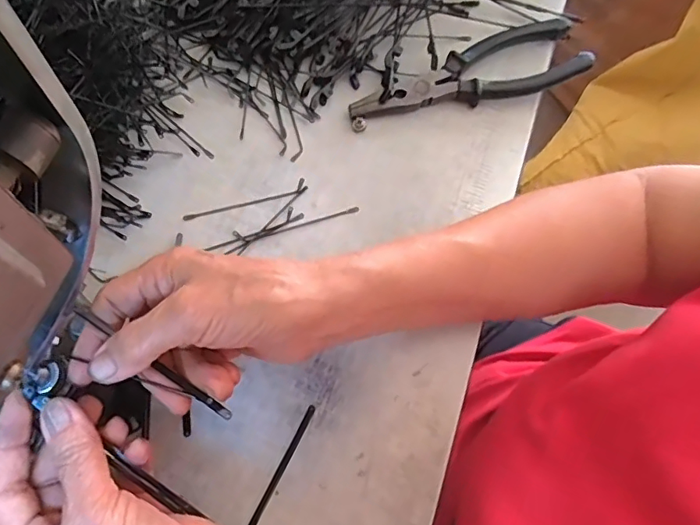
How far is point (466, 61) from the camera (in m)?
0.373
